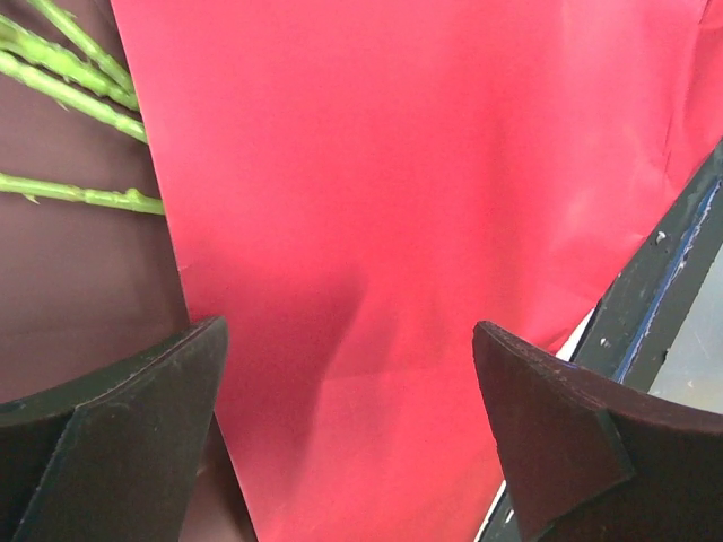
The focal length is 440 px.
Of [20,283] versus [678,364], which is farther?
[678,364]

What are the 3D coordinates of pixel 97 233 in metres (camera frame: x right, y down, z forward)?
(-0.086, -0.014, 0.148)

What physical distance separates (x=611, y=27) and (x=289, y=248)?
19.3cm

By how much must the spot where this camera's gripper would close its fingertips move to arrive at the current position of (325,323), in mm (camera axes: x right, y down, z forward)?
(-9, 1, 29)

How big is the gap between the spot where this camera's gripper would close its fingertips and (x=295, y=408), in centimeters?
5.2

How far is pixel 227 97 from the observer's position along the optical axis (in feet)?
0.47

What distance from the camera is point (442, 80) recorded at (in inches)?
7.19

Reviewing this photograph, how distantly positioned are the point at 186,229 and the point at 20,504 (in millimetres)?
96

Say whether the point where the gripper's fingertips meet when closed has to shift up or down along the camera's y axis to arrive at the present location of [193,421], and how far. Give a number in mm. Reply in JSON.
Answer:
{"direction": "down", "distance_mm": 22}

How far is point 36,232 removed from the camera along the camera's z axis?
139 millimetres

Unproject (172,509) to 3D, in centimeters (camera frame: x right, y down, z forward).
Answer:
(-4.3, 5.7, 10.6)

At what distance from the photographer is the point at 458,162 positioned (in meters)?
0.20

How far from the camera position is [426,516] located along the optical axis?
23.1 cm

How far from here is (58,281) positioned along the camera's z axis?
0.15 m

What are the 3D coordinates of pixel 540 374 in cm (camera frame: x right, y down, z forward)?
(4.1, 2.1, 9.5)

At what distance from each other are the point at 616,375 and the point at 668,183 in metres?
0.17

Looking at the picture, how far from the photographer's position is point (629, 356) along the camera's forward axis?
0.35m

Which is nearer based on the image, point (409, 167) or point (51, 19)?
point (51, 19)

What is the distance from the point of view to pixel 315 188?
0.542 ft

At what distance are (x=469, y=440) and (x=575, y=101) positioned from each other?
0.605 ft

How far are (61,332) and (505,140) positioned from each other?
0.656ft

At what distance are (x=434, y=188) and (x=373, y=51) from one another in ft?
0.20

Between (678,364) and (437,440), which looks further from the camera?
(678,364)

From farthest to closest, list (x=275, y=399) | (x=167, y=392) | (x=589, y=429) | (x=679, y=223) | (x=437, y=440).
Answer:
(x=679, y=223), (x=437, y=440), (x=275, y=399), (x=167, y=392), (x=589, y=429)

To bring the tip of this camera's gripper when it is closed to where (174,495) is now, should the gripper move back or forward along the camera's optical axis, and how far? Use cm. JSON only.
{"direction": "back", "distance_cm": 4.2}

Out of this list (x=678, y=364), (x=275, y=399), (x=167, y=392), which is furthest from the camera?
(x=678, y=364)

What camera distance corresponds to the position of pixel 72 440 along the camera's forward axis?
0.07m
